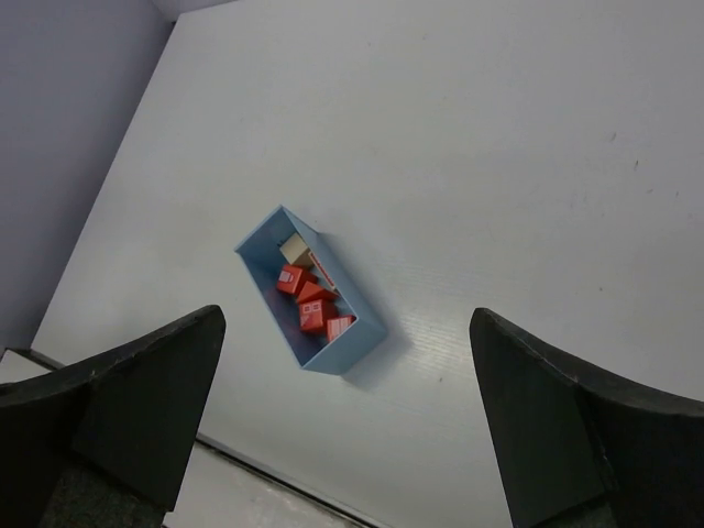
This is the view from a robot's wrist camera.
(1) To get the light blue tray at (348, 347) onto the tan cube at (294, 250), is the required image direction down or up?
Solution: Up.
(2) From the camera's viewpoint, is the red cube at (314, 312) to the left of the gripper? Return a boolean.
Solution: True
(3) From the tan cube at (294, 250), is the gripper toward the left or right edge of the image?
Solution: Right.
